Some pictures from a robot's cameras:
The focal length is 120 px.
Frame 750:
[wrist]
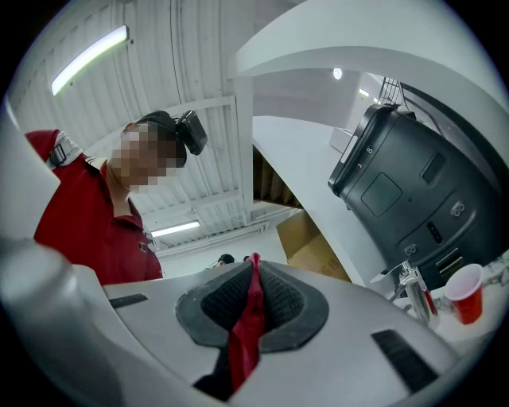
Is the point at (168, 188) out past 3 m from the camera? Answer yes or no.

No.

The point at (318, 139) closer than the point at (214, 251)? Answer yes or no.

Yes.

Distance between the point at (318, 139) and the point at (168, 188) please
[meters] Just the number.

2.77

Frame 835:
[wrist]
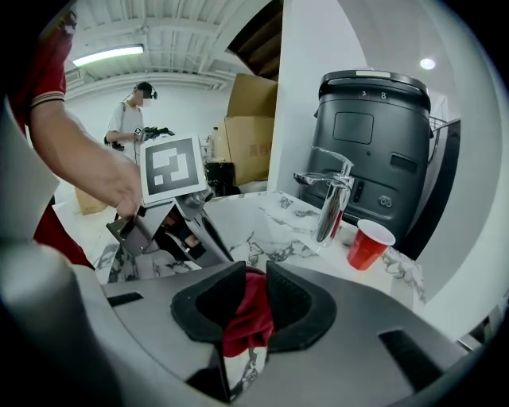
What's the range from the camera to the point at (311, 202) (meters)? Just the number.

0.56

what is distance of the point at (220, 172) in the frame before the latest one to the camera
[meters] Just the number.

2.18

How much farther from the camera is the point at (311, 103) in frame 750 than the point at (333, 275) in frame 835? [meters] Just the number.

2.20

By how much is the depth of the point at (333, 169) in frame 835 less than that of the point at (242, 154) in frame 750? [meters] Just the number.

1.32

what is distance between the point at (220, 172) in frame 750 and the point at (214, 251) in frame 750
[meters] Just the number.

2.43

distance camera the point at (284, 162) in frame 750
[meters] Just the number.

1.17

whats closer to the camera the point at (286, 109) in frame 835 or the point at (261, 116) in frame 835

point at (286, 109) in frame 835

